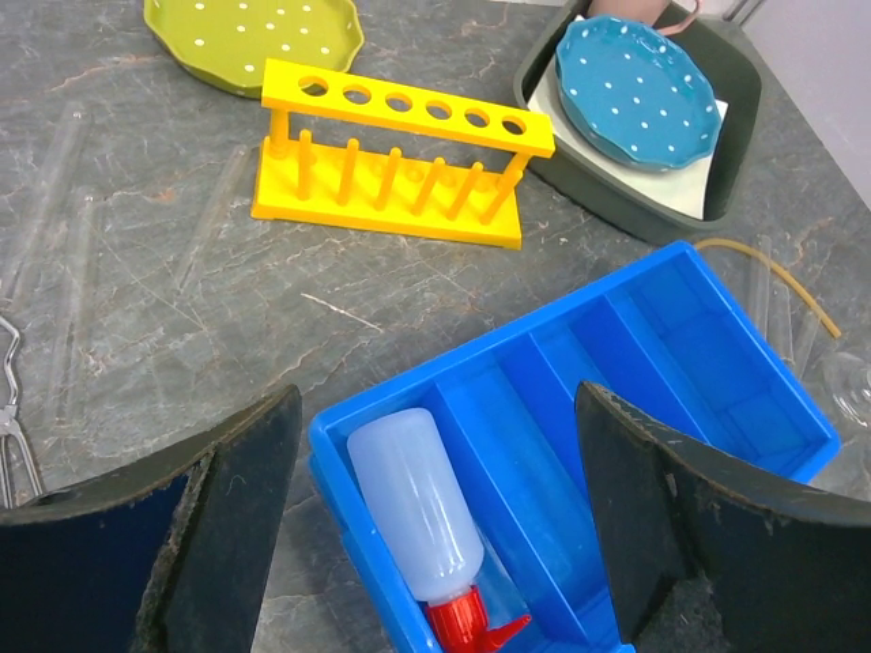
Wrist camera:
Relative to where the hand is now, is the yellow rack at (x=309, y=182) left or right? Answer: left
Would a 0.1 metres advance of the TCP along its approach vector fall short of the bottle at (x=406, y=479)? Yes or no? Answer: no
The bottle at (x=406, y=479) sideways from the fingers: how far, in m? Positive means right. Answer: -0.020
